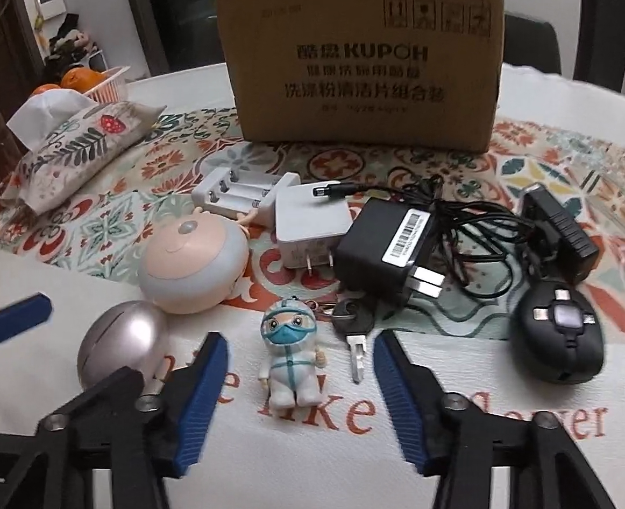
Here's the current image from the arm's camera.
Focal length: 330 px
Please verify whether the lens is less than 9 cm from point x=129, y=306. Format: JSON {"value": false}
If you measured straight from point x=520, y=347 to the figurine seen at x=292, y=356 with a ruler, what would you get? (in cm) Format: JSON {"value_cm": 10.6}
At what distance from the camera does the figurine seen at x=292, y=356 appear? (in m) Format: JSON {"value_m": 0.137}
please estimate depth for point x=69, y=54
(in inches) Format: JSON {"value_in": 46.8}
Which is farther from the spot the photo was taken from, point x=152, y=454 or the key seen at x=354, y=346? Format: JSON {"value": "key seen at x=354, y=346"}
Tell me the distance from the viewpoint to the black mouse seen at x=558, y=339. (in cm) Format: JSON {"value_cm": 11.5}
